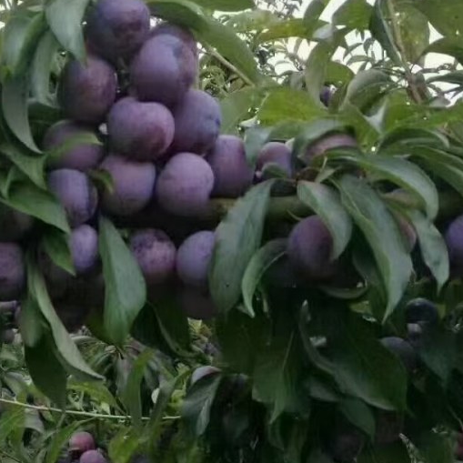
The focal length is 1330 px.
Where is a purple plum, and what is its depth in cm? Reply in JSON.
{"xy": [118, 26], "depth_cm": 97.1}
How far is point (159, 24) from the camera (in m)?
1.022
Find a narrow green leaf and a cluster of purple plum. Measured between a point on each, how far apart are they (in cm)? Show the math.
Narrow green leaf: at (120, 283), depth: about 95.8 cm
Cluster of purple plum: at (124, 152), depth: about 98.1 cm
Difference in the image plane: about 9.7 cm
Depth difference = 98.1 - 95.8 = 2.3 cm
Straight-line distance = sqrt(difference in the image plane^2 + depth difference^2) = sqrt(9.7^2 + 2.3^2) = 10.0 cm
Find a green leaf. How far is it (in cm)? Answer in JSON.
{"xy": [379, 236], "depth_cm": 92.5}
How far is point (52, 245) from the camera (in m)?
0.969
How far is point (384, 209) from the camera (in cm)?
94.5
